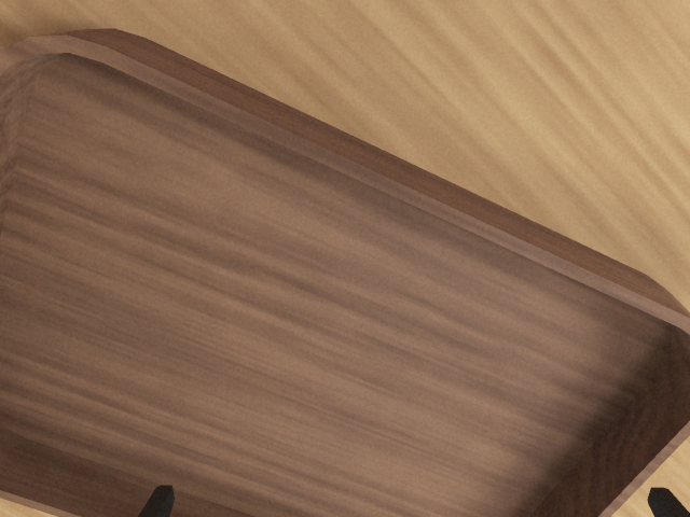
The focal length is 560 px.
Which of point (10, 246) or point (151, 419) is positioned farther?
point (151, 419)

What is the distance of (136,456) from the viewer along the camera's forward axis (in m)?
0.180

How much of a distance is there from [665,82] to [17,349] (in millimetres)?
184

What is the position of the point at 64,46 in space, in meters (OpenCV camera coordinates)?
(-0.054, -0.041, 0.109)

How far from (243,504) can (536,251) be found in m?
0.130

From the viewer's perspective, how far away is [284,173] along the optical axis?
0.454ft

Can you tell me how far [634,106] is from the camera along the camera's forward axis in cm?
13.2

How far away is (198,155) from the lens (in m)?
0.137

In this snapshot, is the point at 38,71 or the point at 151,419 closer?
the point at 38,71

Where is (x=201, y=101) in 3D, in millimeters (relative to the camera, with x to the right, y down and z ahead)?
(-29, -31, 112)

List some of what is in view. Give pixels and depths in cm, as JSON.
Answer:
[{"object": "tray", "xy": [297, 315], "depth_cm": 15.6}]

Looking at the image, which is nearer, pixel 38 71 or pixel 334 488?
pixel 38 71

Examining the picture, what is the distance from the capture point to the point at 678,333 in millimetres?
150

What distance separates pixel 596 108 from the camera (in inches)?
5.23

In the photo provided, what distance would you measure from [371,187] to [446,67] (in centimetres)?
3.3

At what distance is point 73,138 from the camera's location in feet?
0.446

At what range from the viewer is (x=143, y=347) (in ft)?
0.530

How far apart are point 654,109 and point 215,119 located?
104 mm
